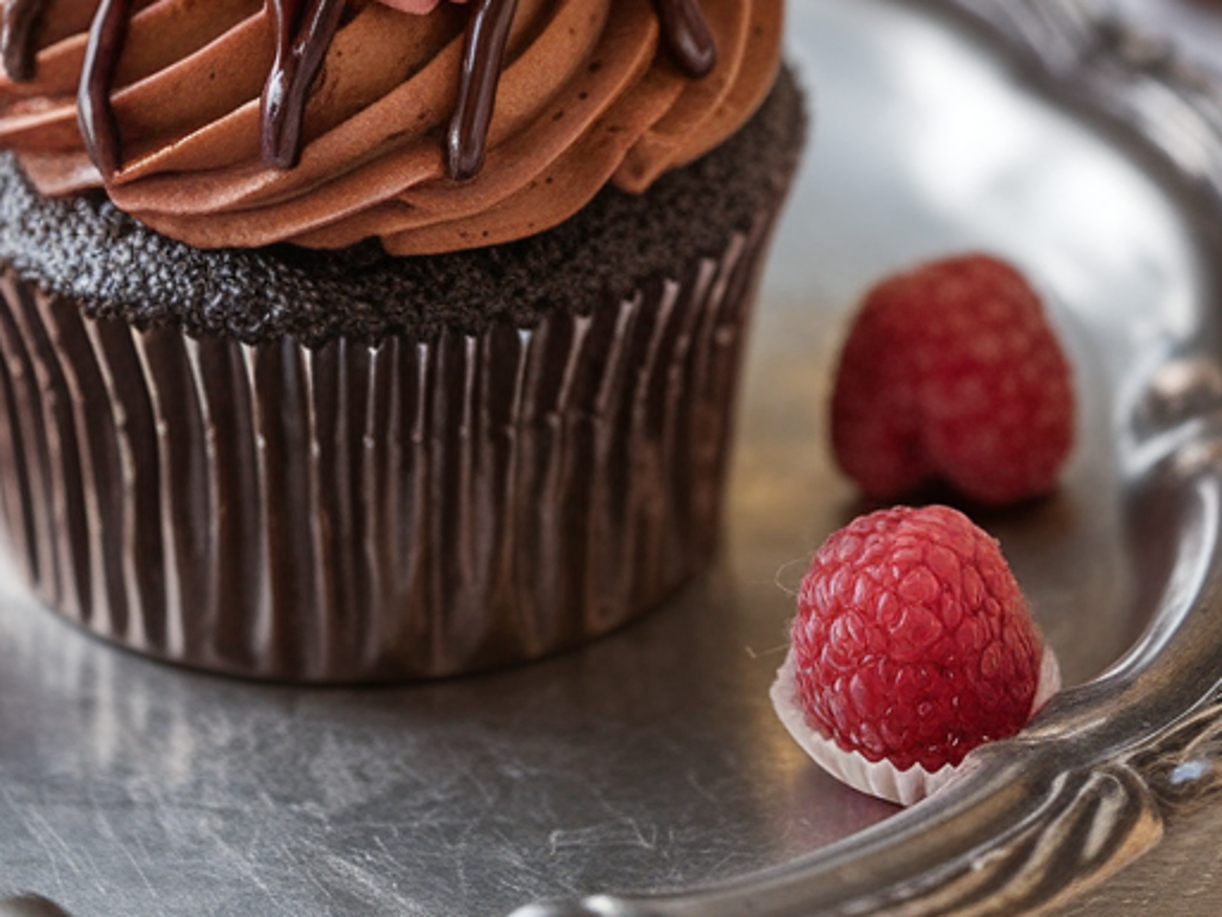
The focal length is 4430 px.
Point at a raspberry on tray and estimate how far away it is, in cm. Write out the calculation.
Position in the image: (908, 651)
Edges: (863, 789), (958, 513)
Apparent size = sqrt((958 - 863)**2 + (789 - 513)**2) = 292 px
Physical size ~ 2.3 cm
Depth = focal length * physical size / apparent size = 4430 * 2.3 / 292 = 34.9 cm
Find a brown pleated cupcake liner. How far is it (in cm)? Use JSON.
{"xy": [351, 470], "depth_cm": 36.7}
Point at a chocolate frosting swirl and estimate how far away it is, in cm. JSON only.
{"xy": [375, 84], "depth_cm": 35.3}
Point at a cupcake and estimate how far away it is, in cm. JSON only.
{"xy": [353, 67], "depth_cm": 35.2}
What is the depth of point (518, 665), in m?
0.376
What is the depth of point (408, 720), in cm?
36.8
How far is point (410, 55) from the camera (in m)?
0.354
